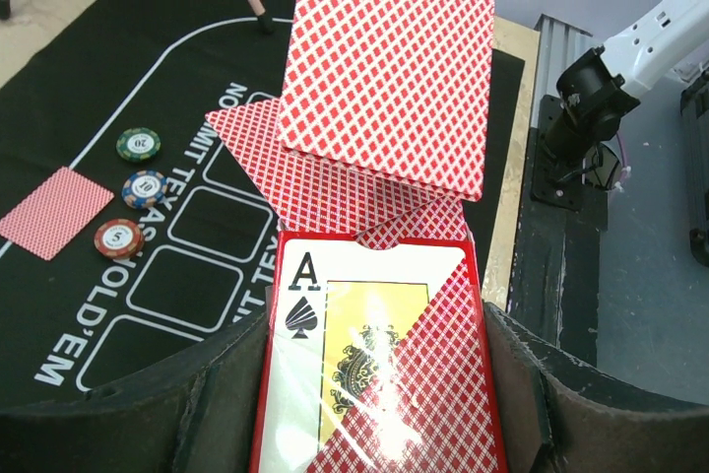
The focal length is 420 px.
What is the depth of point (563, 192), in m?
0.57
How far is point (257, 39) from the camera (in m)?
0.59
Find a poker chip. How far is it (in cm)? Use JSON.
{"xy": [145, 186], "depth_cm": 44.6}
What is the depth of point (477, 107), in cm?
12.6
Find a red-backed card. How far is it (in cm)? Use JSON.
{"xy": [49, 217], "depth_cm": 42.5}
